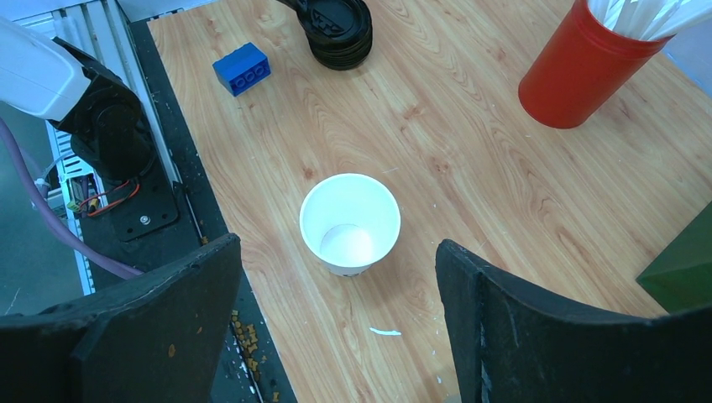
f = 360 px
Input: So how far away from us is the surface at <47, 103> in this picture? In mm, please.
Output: ~298 mm
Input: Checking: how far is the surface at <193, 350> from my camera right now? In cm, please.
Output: ~10.4 cm
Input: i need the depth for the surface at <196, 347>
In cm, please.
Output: ~10.5 cm
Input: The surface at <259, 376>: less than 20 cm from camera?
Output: no
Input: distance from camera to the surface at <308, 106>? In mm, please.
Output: ~497 mm
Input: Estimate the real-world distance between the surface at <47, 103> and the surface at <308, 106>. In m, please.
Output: ~0.282 m
